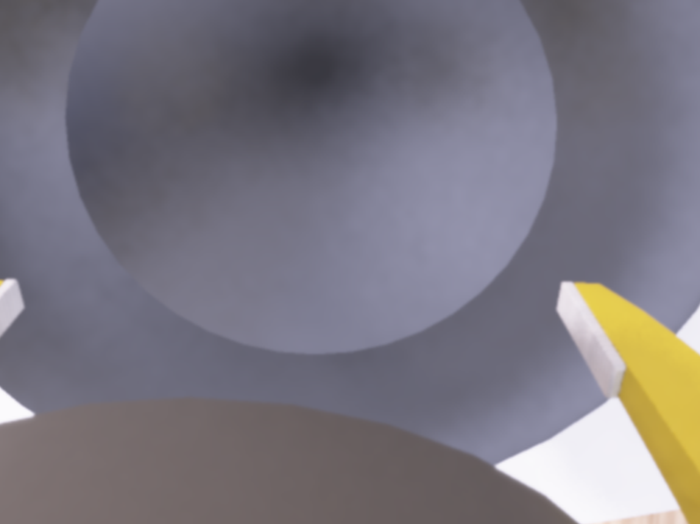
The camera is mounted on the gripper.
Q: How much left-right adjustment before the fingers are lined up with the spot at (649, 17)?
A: 9.1 cm to the right.
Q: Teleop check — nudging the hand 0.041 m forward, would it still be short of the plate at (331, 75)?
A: Yes.
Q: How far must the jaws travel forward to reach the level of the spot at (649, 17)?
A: Approximately 6.1 cm.
